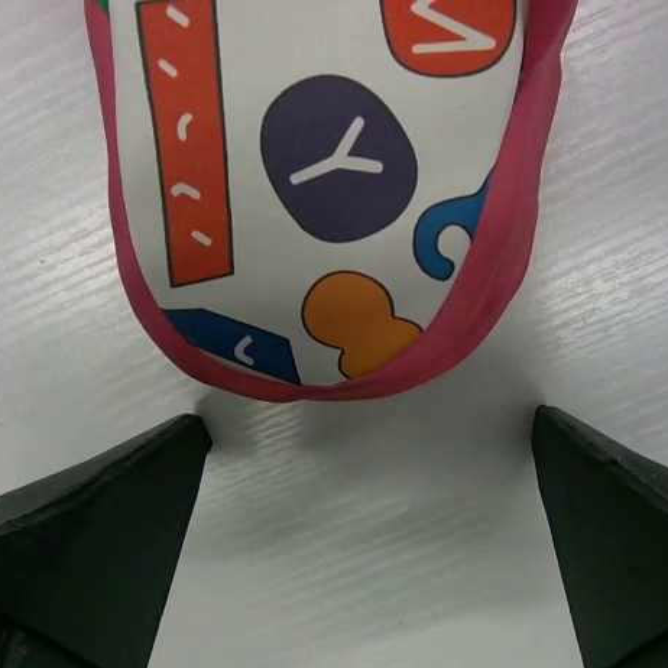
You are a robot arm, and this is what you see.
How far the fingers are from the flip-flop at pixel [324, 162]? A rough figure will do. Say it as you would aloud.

seven centimetres

